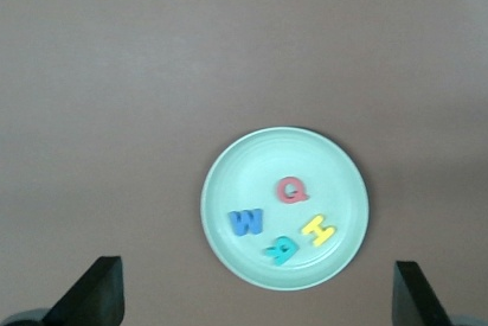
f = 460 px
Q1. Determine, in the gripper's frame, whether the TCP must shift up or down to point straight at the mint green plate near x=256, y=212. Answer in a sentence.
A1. You'd move down.

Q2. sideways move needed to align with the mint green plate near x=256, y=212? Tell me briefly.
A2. Roughly 3.0 centimeters left for the mint green plate.

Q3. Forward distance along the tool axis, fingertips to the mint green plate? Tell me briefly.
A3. Approx. 40.0 centimeters.

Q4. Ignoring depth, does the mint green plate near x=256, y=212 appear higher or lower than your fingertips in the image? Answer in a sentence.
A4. In the image, the mint green plate near x=256, y=212 appears higher than the fingertips.

